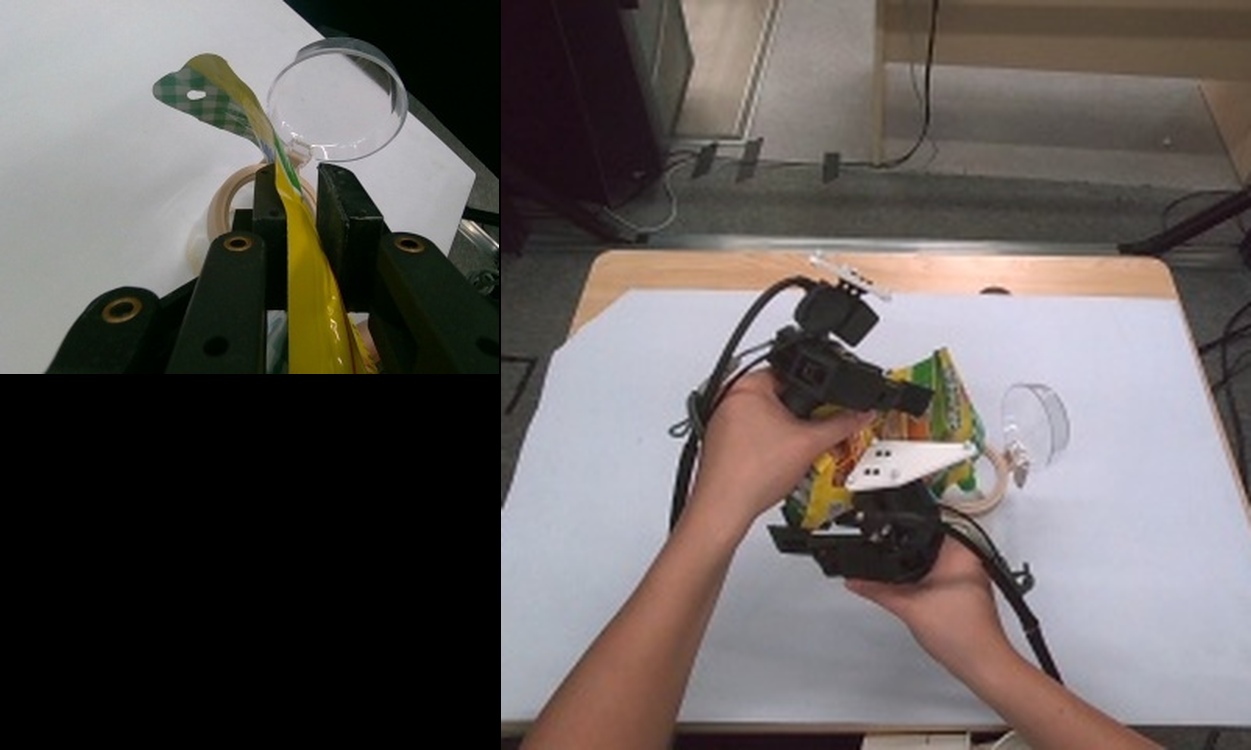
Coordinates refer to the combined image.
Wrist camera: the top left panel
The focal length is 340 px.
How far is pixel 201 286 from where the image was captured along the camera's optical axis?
0.208ft

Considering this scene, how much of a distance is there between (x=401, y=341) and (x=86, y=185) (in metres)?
0.265

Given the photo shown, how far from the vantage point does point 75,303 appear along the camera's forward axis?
0.800 ft

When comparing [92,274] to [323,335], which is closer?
[323,335]

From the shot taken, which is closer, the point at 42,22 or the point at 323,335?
the point at 323,335

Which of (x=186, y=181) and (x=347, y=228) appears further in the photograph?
(x=186, y=181)

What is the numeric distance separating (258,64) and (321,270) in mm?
344

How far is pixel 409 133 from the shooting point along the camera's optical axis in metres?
0.426

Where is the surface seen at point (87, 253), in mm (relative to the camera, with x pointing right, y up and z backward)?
(-120, -49, -258)

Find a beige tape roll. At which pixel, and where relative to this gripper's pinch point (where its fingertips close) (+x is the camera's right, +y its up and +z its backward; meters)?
(225,208), offset (-0.031, -0.011, -0.096)

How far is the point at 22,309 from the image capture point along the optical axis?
0.233 m

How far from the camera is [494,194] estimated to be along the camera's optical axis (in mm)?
1400

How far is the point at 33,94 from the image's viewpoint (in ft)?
0.946

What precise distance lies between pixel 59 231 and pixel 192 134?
0.449 feet

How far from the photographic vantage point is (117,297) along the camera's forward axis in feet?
0.211

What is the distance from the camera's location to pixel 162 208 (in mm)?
289

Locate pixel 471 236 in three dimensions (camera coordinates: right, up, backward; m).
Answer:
(0.942, -0.208, -1.374)

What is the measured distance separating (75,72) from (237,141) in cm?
15.6
